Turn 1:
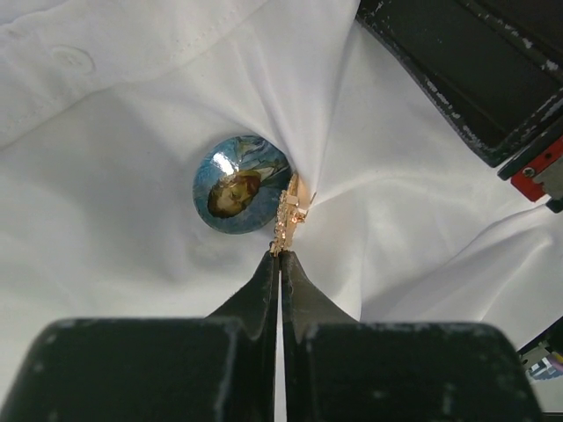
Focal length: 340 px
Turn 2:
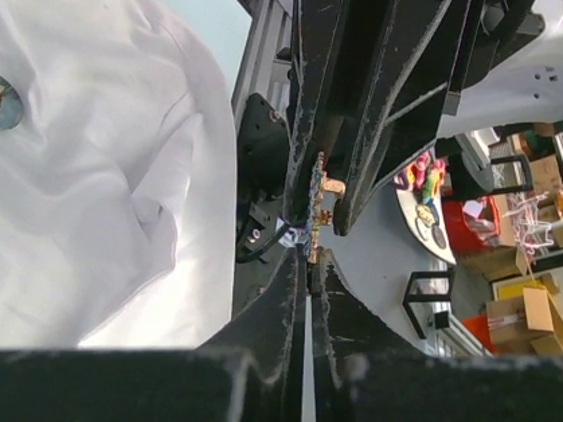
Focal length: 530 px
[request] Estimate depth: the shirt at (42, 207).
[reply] ~14.0 inches
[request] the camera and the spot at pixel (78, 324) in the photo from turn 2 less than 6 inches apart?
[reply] no
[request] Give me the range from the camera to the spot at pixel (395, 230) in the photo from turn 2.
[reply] ~33.7 inches
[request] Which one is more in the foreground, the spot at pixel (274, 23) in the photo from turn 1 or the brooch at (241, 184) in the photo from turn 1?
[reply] the spot at pixel (274, 23) in the photo from turn 1
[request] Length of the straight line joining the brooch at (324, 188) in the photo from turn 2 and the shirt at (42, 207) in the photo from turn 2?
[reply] ~10.4 inches
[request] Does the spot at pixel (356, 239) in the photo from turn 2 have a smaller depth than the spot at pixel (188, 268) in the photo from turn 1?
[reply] no
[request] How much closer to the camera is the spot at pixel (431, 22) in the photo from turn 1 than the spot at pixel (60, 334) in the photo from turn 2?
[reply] 9.5 inches
